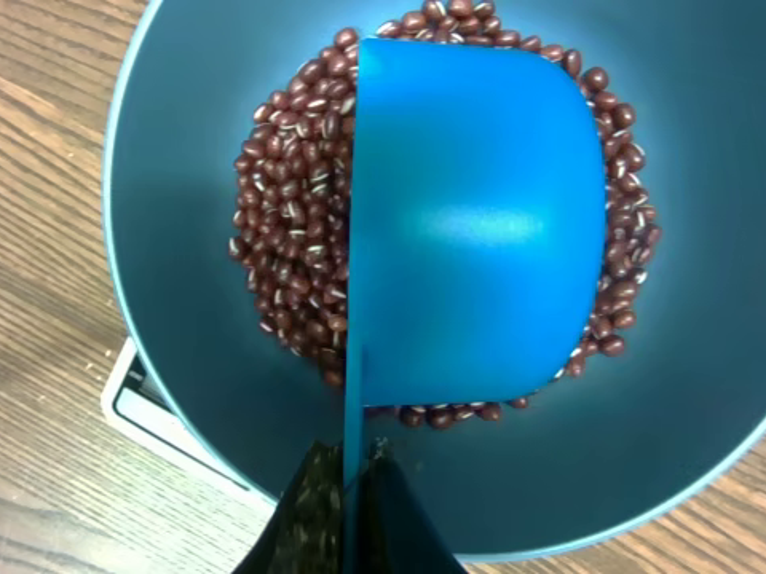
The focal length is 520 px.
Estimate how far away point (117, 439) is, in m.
0.232
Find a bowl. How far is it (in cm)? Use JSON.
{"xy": [536, 483], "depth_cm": 13.8}
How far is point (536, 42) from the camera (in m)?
0.161
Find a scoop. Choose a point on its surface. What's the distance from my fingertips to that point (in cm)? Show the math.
Where the fingertips would meet: at (363, 474), depth: about 9.5 cm
Scoop: at (481, 196), depth: about 9.7 cm
Forward = object depth - fingertip depth = 9.7 - 9.5 = 0.2 cm
Right of the fingertips: about 2.2 cm
Down from the fingertips: about -5.1 cm
Distance = sqrt(forward^2 + right^2 + down^2) = sqrt(0.2^2 + 2.2^2 + (-5.1)^2) = 5.6 cm
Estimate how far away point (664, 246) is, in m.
0.158
